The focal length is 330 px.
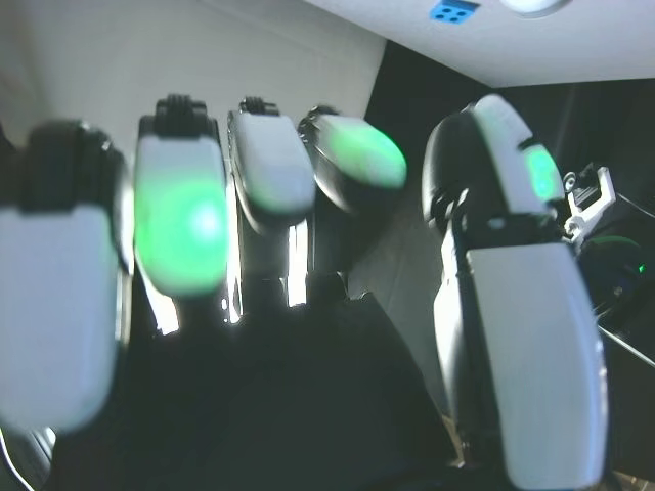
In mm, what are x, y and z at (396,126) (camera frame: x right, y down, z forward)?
(172, -350, 826)

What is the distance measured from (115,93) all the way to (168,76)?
0.09m

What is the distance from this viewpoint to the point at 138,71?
19.91 inches

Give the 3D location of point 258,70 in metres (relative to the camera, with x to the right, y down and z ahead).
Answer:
(-0.135, -0.370, 0.612)

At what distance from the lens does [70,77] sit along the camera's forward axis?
1.533 feet

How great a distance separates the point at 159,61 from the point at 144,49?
0.084 ft

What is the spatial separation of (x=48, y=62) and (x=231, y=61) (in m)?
0.28

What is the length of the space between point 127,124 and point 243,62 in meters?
0.23

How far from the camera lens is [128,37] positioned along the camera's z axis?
18.97 inches

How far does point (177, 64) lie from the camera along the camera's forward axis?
1.750 ft

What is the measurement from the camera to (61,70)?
18.11 inches

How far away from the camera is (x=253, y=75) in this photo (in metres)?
0.61

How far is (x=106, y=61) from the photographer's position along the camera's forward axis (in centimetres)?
48.0

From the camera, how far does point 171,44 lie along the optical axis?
51.7cm

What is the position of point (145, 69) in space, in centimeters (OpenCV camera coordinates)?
(-29.7, -31.6, 51.0)

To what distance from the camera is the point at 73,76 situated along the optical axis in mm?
469
